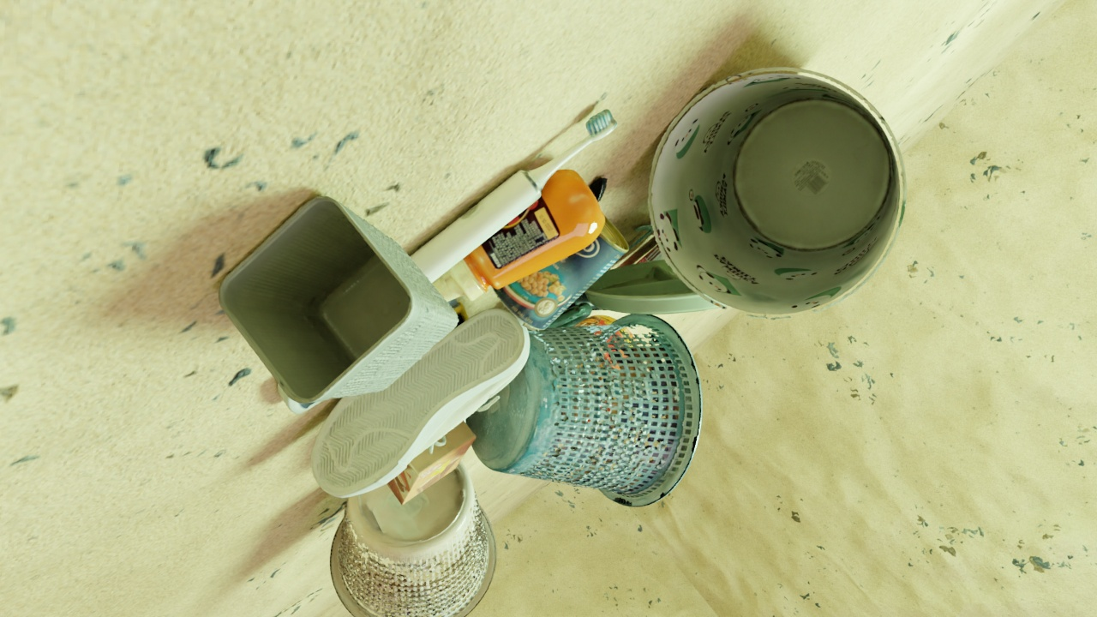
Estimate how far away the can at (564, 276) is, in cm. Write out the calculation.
Endpoints: (514, 313), (625, 239)
Real size ≈ 12.1 cm
Size in pixels = sqrt((625 - 514)^2 + (313 - 239)^2) = 133 px
Focal length ≈ 790 px
Distance from the camera = focal length * real size / size in pixels = 790 * 12.1 / 133 = 71.9 cm
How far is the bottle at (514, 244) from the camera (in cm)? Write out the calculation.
Endpoints: (449, 300), (583, 178)
Real size ≈ 14.5 cm
Size in pixels = sqrt((583 - 449)^2 + (300 - 178)^2) = 181 px
Distance from the camera = focal length * real size / size in pixels = 790 * 14.5 / 181 = 63.3 cm
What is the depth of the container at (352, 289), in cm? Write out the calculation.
Endpoints: (268, 235), (394, 381)
Real size ≈ 11.9 cm
Size in pixels = sqrt((394 - 268)^2 + (381 - 235)^2) = 193 px
Distance from the camera = focal length * real size / size in pixels = 790 * 11.9 / 193 = 48.7 cm
